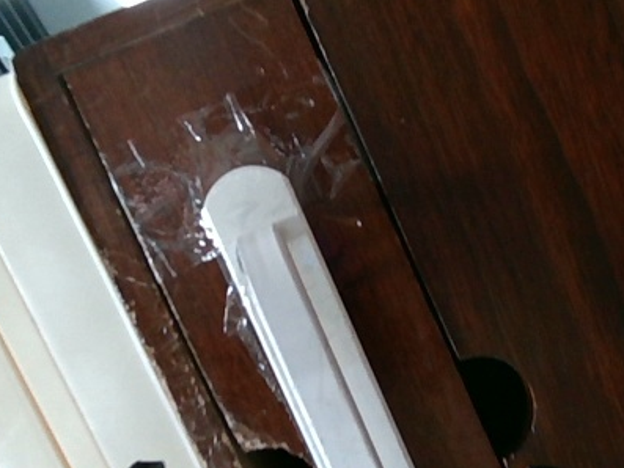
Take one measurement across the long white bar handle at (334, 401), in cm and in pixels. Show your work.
True size ≈ 2.7 cm
Endpoints: (295, 418), (377, 383)
Size in the image = sqrt((377 - 295)^2 + (418 - 383)^2) = 89 px
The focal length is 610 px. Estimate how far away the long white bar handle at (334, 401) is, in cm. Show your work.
Depth = focal length * true size / size in the image = 610 * 2.7 / 89 = 18.5 cm
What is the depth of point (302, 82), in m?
0.209
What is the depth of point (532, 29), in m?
0.218
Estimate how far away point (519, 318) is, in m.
0.223
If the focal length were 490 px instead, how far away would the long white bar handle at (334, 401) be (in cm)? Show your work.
Depth = focal length * true size / size in the image = 490 * 2.7 / 89 = 14.9 cm
